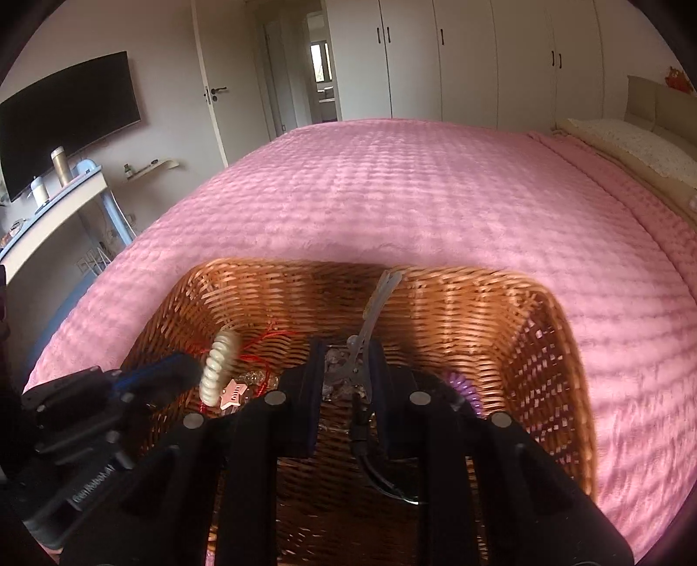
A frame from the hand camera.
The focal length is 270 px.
<question>Need to know if the spot at pixel (292,274) is further from the camera than the spot at pixel (482,187).
[A] Yes [B] No</question>
<answer>B</answer>
<question>Is the spot at pixel (327,249) at a shallower depth than the spot at pixel (523,367)?
[A] Yes [B] No</question>
<answer>B</answer>
<question>How far into the scene is the spot at pixel (118,249), counting from the camera?
[A] 1154 millimeters [B] 274 millimeters [C] 562 millimeters</question>
<answer>A</answer>
<question>Does the spot at pixel (378,65) appear deeper in the image than the spot at pixel (402,267)?
[A] Yes [B] No</question>
<answer>A</answer>
